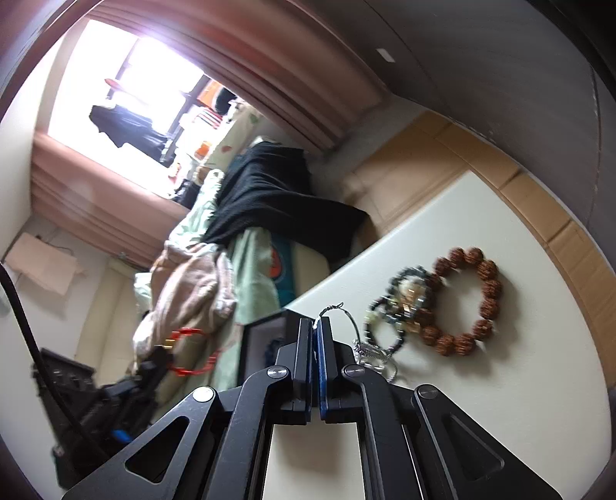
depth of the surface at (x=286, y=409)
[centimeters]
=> It's 6.7 cm away.
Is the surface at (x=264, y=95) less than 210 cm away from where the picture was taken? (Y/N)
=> Y
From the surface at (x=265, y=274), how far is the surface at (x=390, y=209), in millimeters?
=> It's about 580 mm.
